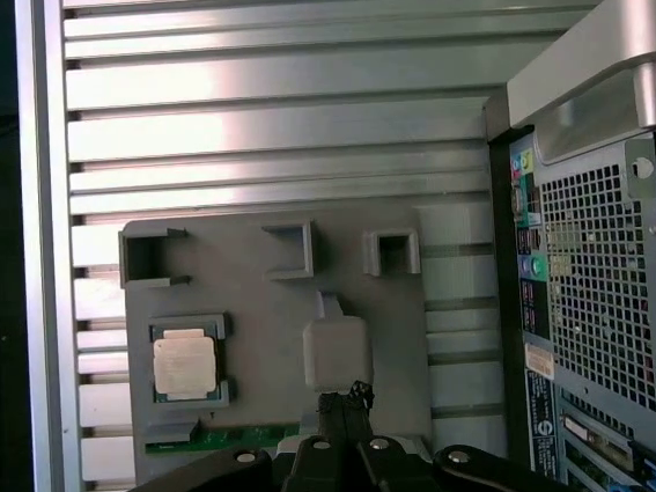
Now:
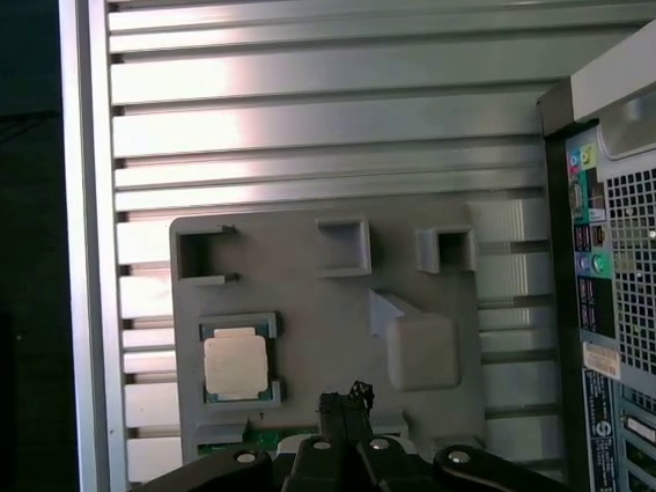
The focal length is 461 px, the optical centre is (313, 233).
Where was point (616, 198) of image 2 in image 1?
[549, 202]
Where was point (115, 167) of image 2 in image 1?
[70, 171]
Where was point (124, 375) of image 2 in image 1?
[78, 376]
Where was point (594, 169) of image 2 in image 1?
[531, 174]
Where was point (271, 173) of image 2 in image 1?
[226, 176]
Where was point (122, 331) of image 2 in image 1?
[76, 332]
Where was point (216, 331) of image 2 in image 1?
[166, 332]
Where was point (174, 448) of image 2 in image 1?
[126, 447]
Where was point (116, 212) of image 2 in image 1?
[71, 215]
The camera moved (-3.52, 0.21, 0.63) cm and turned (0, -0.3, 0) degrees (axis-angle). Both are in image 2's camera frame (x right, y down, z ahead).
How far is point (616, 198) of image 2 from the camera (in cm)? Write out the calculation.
Match in image 1: (549, 202)
Lens distortion: small
Without the rotation = (549, 202) rotated by (0, 0.3, 0) degrees = (552, 202)
Parallax in x = 552 − 616 = -64 px
Pixels from centre = 552 − 313 = 239 px
Depth = (focal length × move right − pixels from centre × move ahead) ÷ parallax = (461 × (-3.52) − 239 × 0.63) ÷ (-64) = (-1622.72 − 150.57) ÷ (-64) = -1773.29 ÷ (-64) = 27.7 cm
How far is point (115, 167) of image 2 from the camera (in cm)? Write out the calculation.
Match in image 1: (70, 171)
Lens distortion: small
Without the rotation = (70, 171) rotated by (0, 0.3, 0) degrees = (73, 171)
Parallax in x = 73 − 115 = -42 px
Pixels from centre = 73 − 313 = -240 px
Depth = (focal length × move right − pixels from centre × move ahead) ÷ parallax = (461 × (-3.52) − (-240) × 0.63) ÷ (-42) = (-1622.72 − (-151.2)) ÷ (-42) = -1471.52 ÷ (-42) = 35.0 cm
